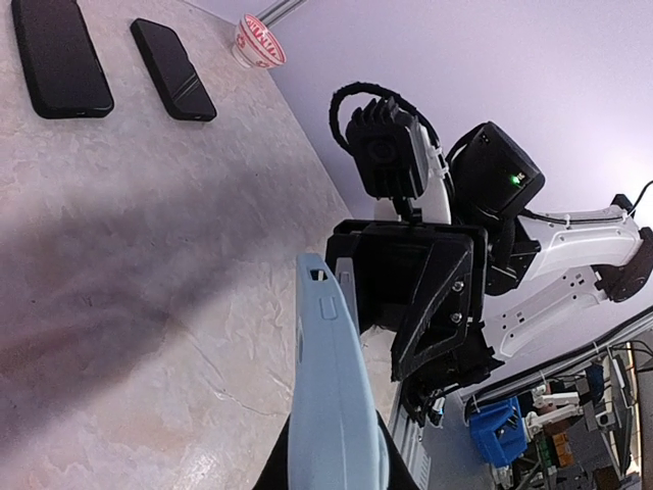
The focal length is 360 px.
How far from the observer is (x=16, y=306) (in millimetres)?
136

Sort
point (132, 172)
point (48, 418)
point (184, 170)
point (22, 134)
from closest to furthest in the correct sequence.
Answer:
point (48, 418), point (22, 134), point (132, 172), point (184, 170)

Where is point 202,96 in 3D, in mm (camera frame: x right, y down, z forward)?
(-143, -170, 372)

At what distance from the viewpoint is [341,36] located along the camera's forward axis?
68.1cm

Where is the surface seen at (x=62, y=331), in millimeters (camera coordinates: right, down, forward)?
(-144, 47, 156)

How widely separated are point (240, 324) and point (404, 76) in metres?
0.60

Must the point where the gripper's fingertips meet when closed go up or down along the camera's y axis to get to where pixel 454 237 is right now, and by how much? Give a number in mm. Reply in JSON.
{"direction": "up", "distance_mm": 55}

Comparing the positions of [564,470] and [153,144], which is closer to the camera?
[153,144]

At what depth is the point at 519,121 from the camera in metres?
0.61

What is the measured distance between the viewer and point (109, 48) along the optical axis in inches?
10.90

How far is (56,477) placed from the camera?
0.11 meters

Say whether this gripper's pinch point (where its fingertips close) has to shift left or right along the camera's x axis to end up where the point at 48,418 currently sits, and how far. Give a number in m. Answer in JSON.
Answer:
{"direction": "left", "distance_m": 0.139}

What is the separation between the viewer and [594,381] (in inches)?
26.08

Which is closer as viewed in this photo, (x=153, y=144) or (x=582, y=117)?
(x=153, y=144)

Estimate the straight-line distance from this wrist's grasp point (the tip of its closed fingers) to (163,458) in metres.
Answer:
0.14

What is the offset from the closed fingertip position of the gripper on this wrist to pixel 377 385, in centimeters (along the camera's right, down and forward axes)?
(6.4, 13.4, 35.7)

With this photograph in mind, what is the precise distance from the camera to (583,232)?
0.35 meters

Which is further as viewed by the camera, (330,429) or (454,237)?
(454,237)

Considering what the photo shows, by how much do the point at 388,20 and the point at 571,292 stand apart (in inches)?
25.03

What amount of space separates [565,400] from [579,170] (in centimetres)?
98.7

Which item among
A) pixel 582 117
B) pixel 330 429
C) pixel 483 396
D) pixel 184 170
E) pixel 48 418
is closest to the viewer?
pixel 330 429

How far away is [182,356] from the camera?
0.22m

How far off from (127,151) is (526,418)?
5.147ft

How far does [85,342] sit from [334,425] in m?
0.17

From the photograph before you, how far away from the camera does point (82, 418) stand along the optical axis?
0.14 metres

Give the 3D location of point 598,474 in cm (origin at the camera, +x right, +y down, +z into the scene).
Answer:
(271.1, 228.5, 236.0)
